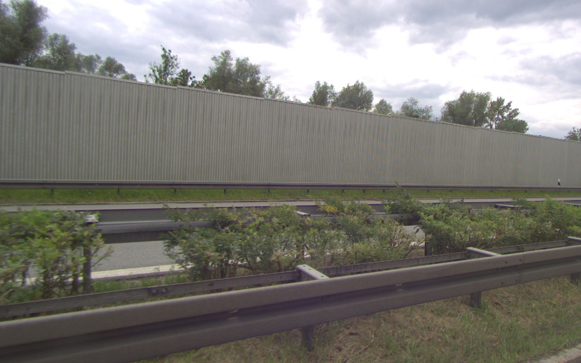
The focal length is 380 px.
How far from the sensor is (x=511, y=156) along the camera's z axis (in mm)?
28007

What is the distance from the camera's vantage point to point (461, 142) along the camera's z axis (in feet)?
82.6

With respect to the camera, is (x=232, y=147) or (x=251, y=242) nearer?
(x=251, y=242)

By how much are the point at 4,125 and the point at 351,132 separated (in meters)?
15.0

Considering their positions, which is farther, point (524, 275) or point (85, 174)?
point (85, 174)

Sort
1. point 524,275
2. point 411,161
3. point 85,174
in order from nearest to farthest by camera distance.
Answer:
point 524,275, point 85,174, point 411,161

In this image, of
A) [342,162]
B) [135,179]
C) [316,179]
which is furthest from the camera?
[342,162]

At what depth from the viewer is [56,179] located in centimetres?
1299

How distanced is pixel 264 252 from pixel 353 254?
88cm

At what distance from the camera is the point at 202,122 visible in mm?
16973

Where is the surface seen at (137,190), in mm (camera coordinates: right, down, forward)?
(-5681, 309, 14483)

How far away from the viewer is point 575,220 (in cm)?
539

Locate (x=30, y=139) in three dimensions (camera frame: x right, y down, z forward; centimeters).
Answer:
(-935, -147, 1421)

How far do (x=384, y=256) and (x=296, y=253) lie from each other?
91 cm

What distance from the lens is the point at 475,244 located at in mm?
4314

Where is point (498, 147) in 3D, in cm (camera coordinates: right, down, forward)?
(1533, -239, 2722)

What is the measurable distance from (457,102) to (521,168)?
38267 millimetres

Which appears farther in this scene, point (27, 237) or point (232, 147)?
point (232, 147)

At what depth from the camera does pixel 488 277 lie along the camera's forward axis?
3.30 m

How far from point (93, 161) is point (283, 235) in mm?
13886

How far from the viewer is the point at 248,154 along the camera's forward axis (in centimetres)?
1809

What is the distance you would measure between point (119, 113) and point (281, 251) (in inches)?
568

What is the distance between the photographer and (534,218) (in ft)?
16.2
